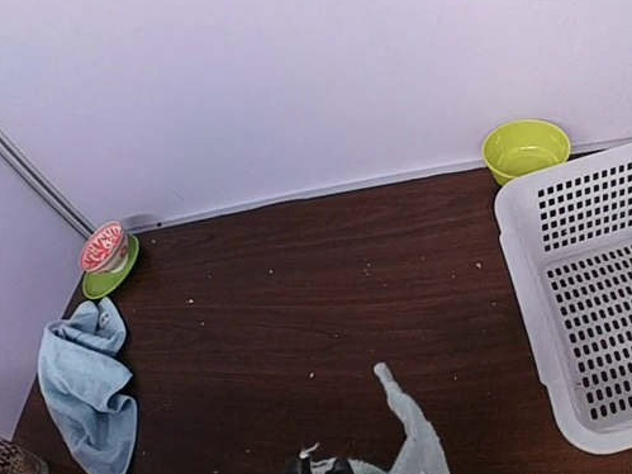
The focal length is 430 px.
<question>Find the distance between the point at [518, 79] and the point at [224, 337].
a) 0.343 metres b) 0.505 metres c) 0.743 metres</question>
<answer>b) 0.505 metres</answer>
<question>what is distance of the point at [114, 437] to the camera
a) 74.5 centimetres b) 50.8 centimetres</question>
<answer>b) 50.8 centimetres</answer>
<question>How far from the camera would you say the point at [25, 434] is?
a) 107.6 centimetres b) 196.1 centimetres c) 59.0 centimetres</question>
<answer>c) 59.0 centimetres</answer>
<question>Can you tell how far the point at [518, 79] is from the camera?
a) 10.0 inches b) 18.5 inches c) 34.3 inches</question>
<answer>b) 18.5 inches</answer>
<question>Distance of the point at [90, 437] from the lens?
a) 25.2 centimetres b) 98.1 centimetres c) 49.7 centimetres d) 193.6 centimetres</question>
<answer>c) 49.7 centimetres</answer>
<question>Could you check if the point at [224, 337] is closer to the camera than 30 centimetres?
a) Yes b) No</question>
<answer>b) No</answer>
